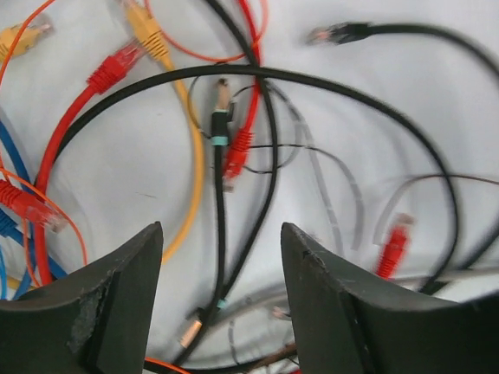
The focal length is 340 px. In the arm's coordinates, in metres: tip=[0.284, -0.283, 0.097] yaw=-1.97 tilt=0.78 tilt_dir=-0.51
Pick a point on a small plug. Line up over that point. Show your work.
Small plug: at (341, 33)
Spot straight below the gripper: (208, 204)
Gap right in the picture ≈ 0.085 m
Gap up in the picture ≈ 0.111 m
Picture right, in the arm's axes = (cos(yaw), sin(yaw)) = (cos(-1.97), sin(-1.97)) = (-0.389, -0.921)
Picture up, in the arm's axes = (-sin(yaw), cos(yaw)) = (0.921, -0.389)
Move = gap right × picture right + gap up × picture up = 0.085 × (-0.389, -0.921) + 0.111 × (0.921, -0.389) = (0.069, -0.121) m
Goal = tip + move = (0.284, -0.283) + (0.069, -0.121) = (0.353, -0.404) m
Distance to move = √(0.069² + (-0.121)²) = 0.139 m
Lined up before moving (within 0.02 m)? 0.139 ≥ 0.02, so no
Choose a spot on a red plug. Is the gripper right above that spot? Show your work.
Red plug: at (393, 251)
Spot straight below the gripper: (208, 204)
Gap right in the picture ≈ 0.117 m
Gap up in the picture ≈ -0.027 m
Picture right, in the arm's axes = (cos(yaw), sin(yaw)) = (cos(-1.97), sin(-1.97)) = (-0.389, -0.921)
Picture up, in the arm's axes = (-sin(yaw), cos(yaw)) = (0.921, -0.389)
Move = gap right × picture right + gap up × picture up = 0.117 × (-0.389, -0.921) + (-0.027) × (0.921, -0.389) = (-0.070, -0.097) m
Goal = tip + move = (0.284, -0.283) + (-0.070, -0.097) = (0.214, -0.380) m
Distance to move = √((-0.070)² + (-0.097)²) = 0.120 m
Lined up (within 0.02 m)? 0.120 ≥ 0.02, so no
